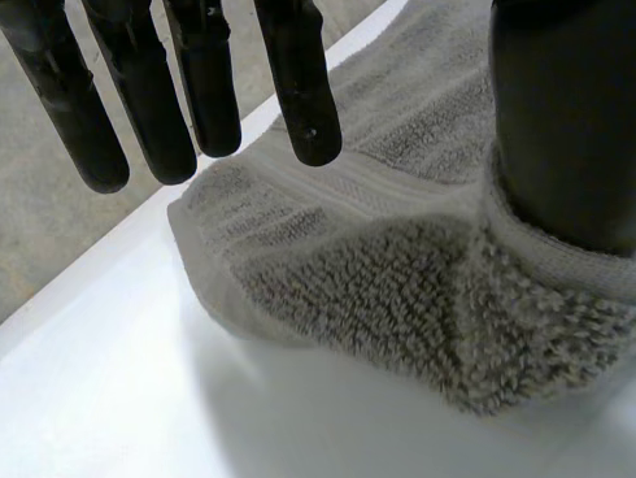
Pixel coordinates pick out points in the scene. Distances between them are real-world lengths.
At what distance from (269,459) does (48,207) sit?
0.495 metres

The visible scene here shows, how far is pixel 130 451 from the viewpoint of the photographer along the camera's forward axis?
7.79 inches

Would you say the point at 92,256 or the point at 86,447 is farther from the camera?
the point at 92,256

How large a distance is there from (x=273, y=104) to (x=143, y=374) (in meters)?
0.406

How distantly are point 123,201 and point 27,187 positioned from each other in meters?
0.101

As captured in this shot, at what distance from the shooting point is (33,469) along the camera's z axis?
0.768ft

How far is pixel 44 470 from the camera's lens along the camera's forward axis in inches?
8.97

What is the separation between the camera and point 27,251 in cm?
54.5

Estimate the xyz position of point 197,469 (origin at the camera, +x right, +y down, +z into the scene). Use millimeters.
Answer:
(-40, 76, 166)

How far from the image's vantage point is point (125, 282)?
0.367 meters

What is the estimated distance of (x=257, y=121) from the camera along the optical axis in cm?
56.4

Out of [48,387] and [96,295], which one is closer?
[48,387]

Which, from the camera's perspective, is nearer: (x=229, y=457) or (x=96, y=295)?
(x=229, y=457)

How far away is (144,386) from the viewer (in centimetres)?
23.2

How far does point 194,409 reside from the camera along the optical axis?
0.194 meters

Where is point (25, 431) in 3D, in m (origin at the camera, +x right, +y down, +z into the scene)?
(-0.164, 0.108, 0.273)

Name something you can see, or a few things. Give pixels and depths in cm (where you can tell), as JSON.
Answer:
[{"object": "towel", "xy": [414, 274]}, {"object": "bench", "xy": [126, 433], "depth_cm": 21.0}]

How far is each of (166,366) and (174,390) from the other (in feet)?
0.071
